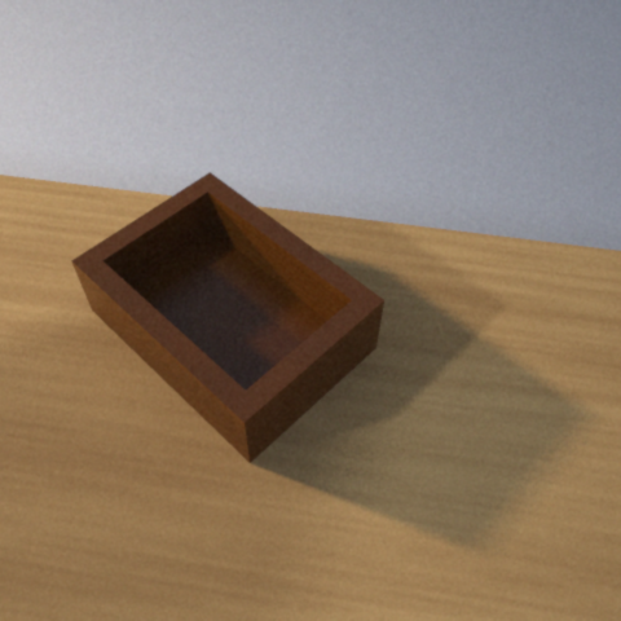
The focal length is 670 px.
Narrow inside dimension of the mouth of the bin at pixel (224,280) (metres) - 0.05m
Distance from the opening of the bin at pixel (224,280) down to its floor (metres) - 0.02m
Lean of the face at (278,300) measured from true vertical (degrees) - 90 degrees
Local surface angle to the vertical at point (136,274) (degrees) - 1 degree
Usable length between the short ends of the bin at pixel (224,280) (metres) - 0.08m
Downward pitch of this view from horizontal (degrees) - 54 degrees
